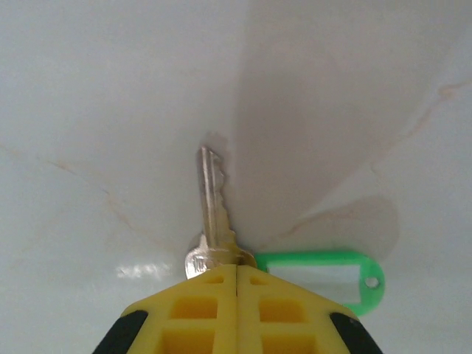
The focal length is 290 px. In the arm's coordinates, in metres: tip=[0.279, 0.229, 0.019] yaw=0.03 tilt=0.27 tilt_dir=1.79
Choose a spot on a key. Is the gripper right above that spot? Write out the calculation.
Key: pixel (217, 250)
Where the gripper would land: (239, 271)
Gap right in the picture ≈ -0.007 m
Gap up in the picture ≈ 0.008 m
Picture right, in the arm's axes = (cos(yaw), sin(yaw)) = (cos(0.03), sin(0.03)) = (1.000, 0.030)
Picture up, in the arm's axes = (-sin(yaw), cos(yaw)) = (-0.030, 1.000)
Move = gap right × picture right + gap up × picture up = -0.007 × (1.000, 0.030) + 0.008 × (-0.030, 1.000) = (-0.007, 0.008) m
New position = tip + move = (0.279, 0.229) + (-0.007, 0.008) = (0.272, 0.237) m
Length of the move = √((-0.007)² + 0.008²) = 0.011 m
Lined up (within 0.02 m)? 0.011 < 0.02, so yes
